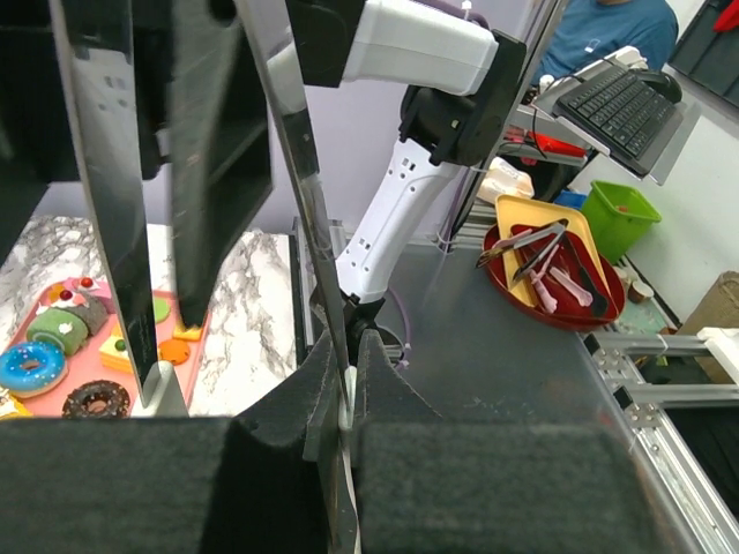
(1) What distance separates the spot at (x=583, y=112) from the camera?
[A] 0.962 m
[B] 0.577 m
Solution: [B]
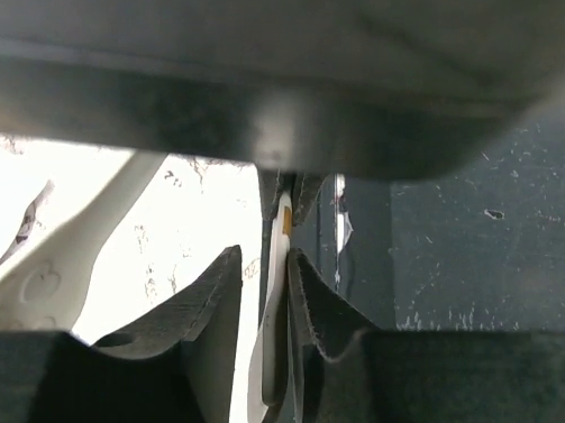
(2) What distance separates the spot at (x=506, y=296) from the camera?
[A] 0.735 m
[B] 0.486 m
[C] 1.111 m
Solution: [B]
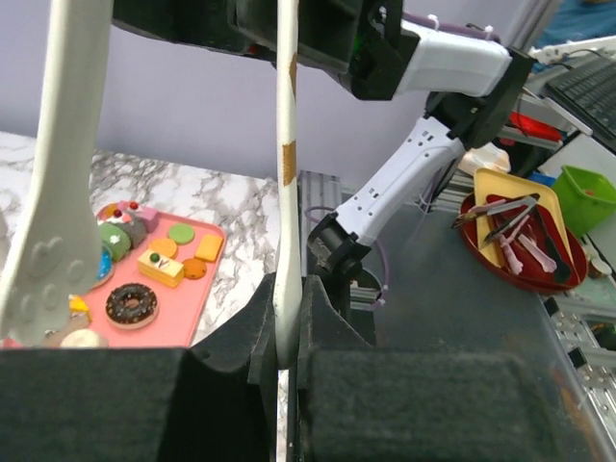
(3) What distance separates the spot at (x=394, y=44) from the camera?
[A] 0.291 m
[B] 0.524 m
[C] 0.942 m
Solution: [A]
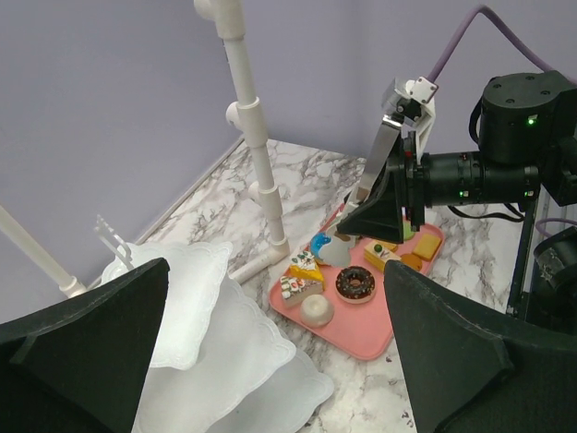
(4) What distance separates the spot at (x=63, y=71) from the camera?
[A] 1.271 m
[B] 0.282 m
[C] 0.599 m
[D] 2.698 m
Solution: [C]
